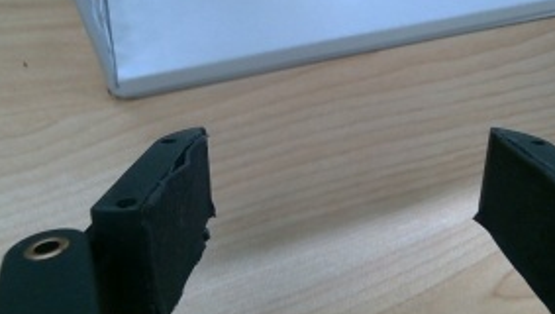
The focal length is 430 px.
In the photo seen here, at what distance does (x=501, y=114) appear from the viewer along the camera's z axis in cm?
19.9

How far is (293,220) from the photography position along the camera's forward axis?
0.166m

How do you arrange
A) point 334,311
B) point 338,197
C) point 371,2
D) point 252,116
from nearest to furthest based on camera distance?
point 334,311
point 338,197
point 252,116
point 371,2

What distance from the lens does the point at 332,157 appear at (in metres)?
0.183

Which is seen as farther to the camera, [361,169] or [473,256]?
[361,169]

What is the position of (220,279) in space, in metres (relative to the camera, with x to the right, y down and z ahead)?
(-0.020, 0.043, 0.153)

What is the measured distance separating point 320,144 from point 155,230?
4.80 inches

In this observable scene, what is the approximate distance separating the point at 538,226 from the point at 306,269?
0.091 m

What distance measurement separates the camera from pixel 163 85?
0.635ft

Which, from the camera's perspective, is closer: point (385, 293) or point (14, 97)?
point (385, 293)

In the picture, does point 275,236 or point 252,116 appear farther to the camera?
point 252,116

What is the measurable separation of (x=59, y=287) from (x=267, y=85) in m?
0.158

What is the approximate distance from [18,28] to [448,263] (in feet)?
0.765

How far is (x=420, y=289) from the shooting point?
0.500 feet

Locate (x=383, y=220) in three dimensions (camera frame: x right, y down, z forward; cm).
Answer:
(4.2, 2.5, 16.7)

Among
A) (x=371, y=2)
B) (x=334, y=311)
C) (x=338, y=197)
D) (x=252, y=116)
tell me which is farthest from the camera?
(x=371, y=2)

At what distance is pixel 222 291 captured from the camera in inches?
5.95

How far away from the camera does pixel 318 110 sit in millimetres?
197

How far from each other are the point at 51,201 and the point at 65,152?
0.075 ft

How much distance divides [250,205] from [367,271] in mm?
51

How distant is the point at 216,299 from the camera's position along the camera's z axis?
0.150 meters

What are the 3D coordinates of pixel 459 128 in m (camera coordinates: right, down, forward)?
(0.086, -0.013, 0.194)

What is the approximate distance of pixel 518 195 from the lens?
0.084 m
